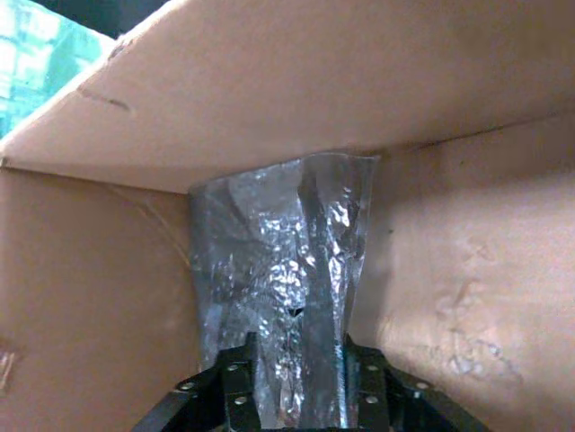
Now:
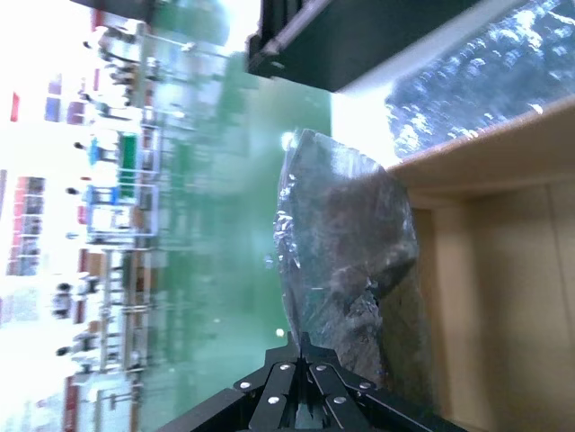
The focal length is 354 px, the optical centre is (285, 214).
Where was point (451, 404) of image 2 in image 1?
out of view
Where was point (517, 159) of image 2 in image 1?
[267, 113]
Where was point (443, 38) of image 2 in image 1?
out of view
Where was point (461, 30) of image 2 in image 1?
out of view
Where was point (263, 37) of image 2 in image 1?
out of view
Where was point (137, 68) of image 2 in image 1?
out of view
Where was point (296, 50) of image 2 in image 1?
out of view
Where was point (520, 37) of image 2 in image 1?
out of view
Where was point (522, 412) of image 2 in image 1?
out of view
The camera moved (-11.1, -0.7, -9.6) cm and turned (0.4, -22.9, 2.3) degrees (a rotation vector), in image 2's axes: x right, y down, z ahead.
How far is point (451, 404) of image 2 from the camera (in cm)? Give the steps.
In image 1: out of view, so can't triangulate
Estimated depth ≈ 37.5 cm
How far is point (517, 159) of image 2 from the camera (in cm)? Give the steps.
In image 1: (267, 113)
Lens distortion: small
Without the rotation = (267, 113) rotated by (-0.4, 22.9, -2.3) degrees = (409, 108)
Disparity in x = 409 - 517 = -108 px
Pixels from centre = 409 - 285 = 124 px
Depth = (focal length * move right - pixels from centre * move ahead) / disparity = (354 * (-11.1) - 124 * (-9.6)) / (-108) = (-3929.4 - (-1190.4)) / (-108) = -2739 / (-108) = 25.4 cm
